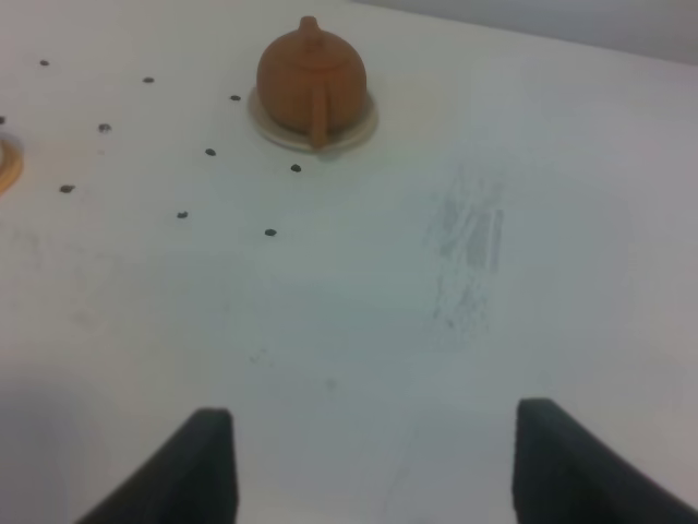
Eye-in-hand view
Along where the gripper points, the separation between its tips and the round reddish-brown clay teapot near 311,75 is 41.9 centimeters.
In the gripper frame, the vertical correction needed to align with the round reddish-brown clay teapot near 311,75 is 1.0 centimeters up.
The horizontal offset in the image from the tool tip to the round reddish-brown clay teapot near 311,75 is 2.0 centimeters left.
